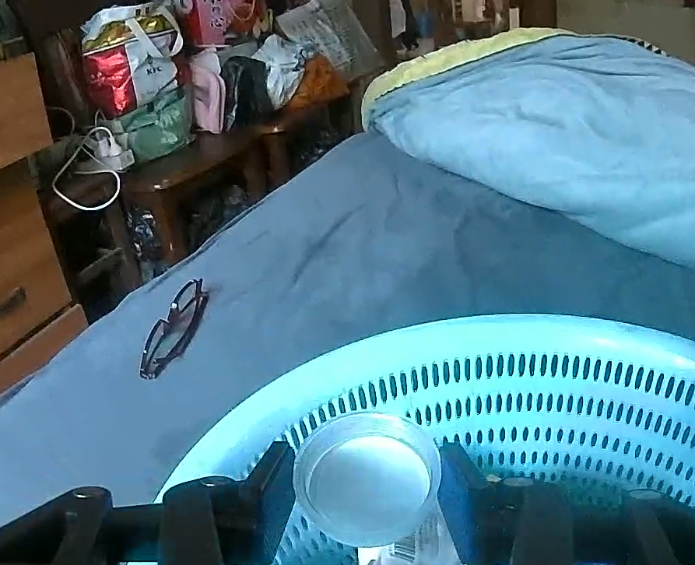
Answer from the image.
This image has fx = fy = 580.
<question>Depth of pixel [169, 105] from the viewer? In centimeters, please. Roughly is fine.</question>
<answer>Depth: 142 centimeters.</answer>
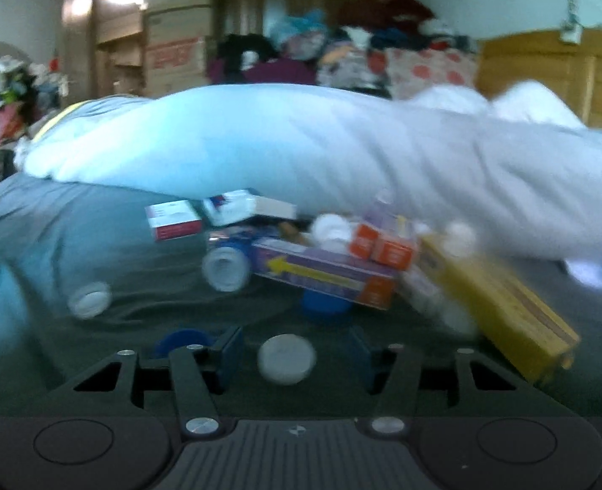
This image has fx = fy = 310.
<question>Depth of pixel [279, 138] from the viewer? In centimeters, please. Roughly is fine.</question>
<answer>Depth: 41 centimeters.</answer>
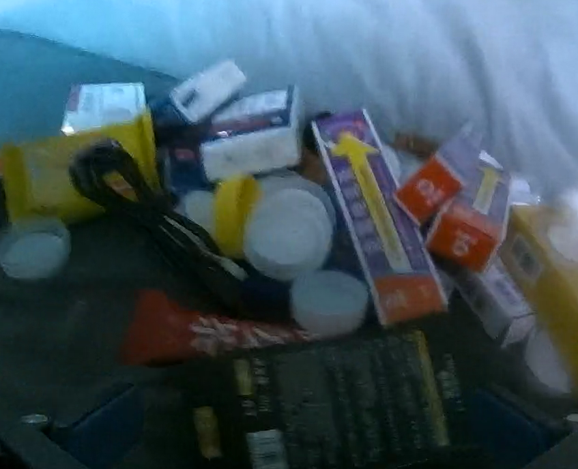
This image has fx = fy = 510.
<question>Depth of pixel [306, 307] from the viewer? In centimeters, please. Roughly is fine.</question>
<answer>Depth: 21 centimeters.</answer>
